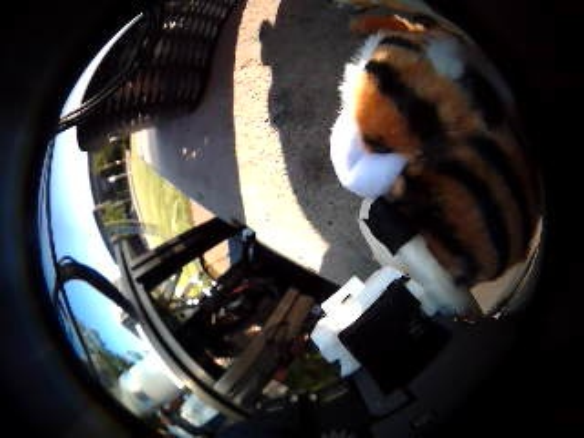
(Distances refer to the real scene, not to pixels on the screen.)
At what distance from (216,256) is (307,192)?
1.769m

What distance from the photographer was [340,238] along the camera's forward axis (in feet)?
0.344

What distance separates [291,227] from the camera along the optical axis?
0.125 m

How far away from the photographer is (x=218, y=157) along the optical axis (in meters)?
0.134

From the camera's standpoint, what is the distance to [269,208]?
129 millimetres

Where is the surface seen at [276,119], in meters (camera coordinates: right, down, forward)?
(-0.011, -0.070, 0.089)

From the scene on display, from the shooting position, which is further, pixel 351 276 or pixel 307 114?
pixel 351 276

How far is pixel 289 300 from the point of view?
0.189 meters

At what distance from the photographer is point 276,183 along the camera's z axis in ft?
0.370

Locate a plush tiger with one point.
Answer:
(448, 128)

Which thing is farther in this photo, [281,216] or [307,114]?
[281,216]

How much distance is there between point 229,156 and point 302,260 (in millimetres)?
128

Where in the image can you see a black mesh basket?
(174, 66)

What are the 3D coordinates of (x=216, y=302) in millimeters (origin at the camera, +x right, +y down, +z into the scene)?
(-191, 223, 291)

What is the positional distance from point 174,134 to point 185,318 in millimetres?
428

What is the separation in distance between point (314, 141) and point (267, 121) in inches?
1.64

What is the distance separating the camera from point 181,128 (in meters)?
0.149

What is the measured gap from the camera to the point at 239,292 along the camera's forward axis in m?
0.293

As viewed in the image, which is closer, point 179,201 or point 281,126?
point 281,126
